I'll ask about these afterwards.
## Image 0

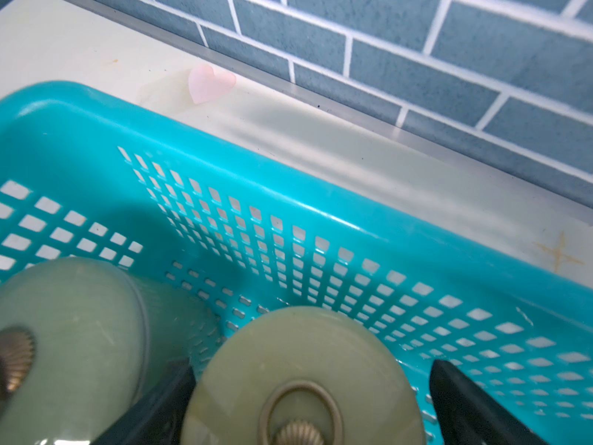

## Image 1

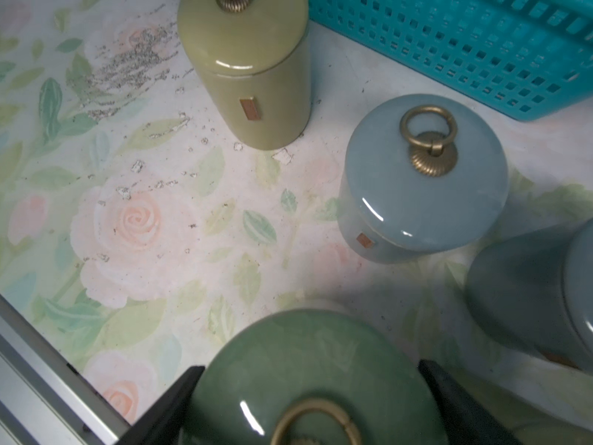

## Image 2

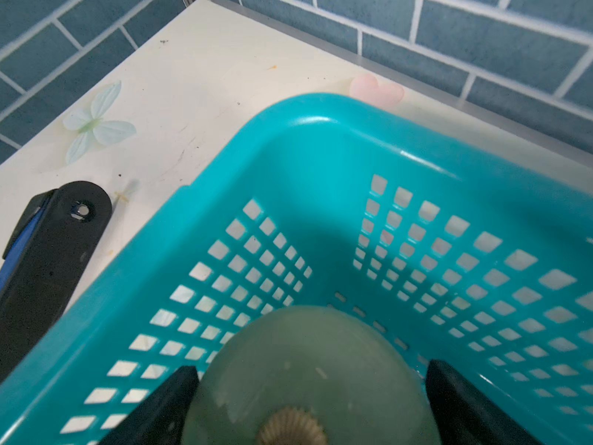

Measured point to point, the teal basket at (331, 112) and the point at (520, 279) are 9.3 centimeters apart.
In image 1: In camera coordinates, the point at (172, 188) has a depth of 22.4 centimeters.
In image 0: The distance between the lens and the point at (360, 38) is 22.8 centimeters.
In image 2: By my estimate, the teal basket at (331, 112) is 10.0 centimeters from the camera.
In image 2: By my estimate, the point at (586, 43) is 17.2 centimeters from the camera.
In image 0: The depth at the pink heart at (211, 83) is 28.1 centimeters.
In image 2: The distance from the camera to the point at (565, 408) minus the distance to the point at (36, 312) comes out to -8.1 centimeters.
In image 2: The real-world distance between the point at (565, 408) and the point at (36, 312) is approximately 34.6 centimeters.
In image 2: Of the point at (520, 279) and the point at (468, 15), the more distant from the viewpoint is the point at (468, 15).
